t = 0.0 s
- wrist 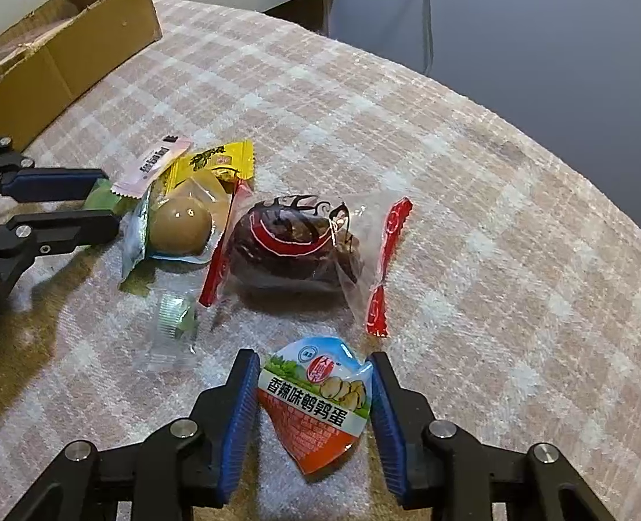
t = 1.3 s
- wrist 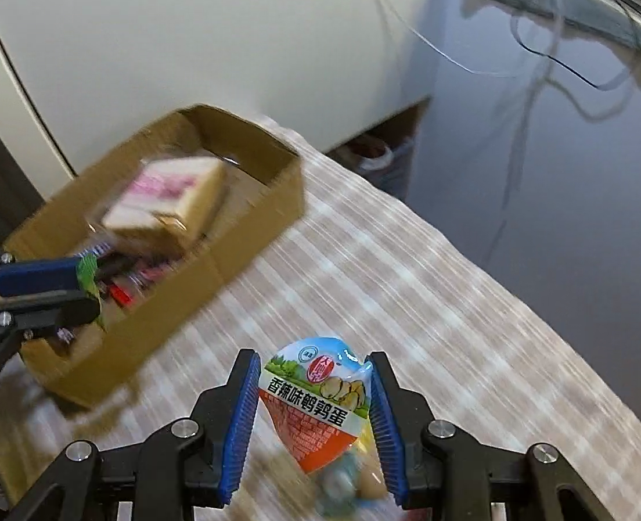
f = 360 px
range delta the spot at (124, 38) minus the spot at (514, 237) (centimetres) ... -43.8
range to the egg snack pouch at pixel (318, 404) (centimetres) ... 10.2
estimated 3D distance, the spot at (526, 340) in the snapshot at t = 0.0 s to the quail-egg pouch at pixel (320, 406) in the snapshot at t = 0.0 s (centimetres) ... 9.0
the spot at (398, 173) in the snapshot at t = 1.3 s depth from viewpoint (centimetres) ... 81.9
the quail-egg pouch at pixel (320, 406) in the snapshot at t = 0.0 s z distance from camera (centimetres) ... 10.3
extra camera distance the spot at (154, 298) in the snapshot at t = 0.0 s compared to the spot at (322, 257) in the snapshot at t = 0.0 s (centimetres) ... 2.7
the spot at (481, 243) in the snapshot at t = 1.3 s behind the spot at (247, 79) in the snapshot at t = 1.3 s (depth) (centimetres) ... 40.8
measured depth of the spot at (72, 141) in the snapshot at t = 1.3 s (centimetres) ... 27.0
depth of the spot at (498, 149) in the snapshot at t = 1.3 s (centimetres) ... 59.6
